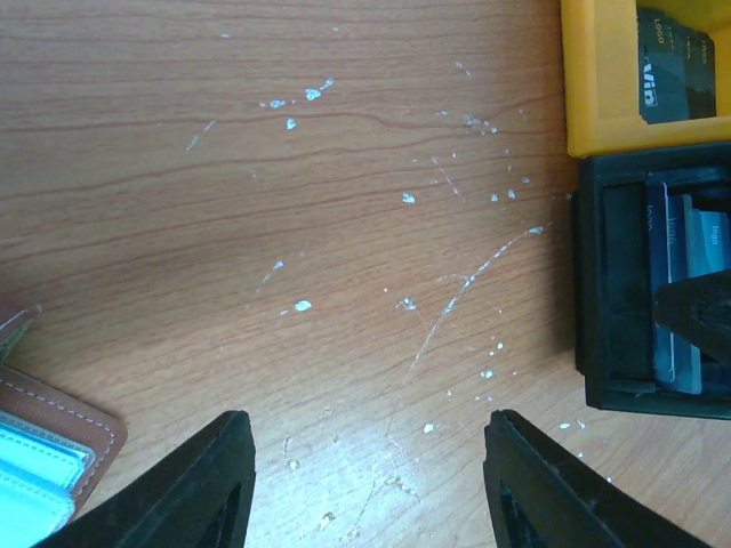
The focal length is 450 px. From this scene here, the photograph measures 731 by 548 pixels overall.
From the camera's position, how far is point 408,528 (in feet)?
0.62

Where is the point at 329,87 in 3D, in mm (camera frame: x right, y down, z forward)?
(-13, -78, 184)

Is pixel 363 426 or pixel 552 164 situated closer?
pixel 363 426

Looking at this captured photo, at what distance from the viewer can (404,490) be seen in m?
0.19

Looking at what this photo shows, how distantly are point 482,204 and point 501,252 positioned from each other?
2.6 centimetres

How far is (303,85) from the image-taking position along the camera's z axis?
178 millimetres

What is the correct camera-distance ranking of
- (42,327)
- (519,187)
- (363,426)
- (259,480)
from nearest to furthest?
(42,327), (259,480), (363,426), (519,187)

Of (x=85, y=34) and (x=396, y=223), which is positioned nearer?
(x=85, y=34)

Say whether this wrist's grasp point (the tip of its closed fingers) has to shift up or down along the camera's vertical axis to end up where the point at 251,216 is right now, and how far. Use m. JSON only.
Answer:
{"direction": "up", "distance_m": 0.057}

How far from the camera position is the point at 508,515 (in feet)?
0.28

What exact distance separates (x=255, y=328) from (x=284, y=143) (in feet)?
0.24

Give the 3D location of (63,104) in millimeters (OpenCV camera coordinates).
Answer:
(-94, -54, 139)

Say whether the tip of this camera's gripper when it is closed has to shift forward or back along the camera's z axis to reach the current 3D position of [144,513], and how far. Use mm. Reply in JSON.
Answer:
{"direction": "back", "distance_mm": 38}

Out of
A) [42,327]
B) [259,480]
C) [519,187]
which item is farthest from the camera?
[519,187]

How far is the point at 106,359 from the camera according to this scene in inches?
5.55

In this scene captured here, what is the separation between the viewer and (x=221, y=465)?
0.261 ft

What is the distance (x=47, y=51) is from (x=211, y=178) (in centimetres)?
6.1

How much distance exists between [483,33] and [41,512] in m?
0.26

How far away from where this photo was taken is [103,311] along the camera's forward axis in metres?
0.14

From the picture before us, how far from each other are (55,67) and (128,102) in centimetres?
2.2

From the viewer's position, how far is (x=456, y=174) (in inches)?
8.38

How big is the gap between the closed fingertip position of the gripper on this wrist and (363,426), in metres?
0.09

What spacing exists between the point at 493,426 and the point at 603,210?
0.16 meters

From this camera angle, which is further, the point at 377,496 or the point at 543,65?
the point at 543,65

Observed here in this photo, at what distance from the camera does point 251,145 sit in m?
0.17

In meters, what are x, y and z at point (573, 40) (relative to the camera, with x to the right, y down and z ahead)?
(0.109, -0.121, 0.228)

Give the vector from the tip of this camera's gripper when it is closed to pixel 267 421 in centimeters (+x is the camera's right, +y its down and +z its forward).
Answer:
(-3.6, 1.9, 6.9)
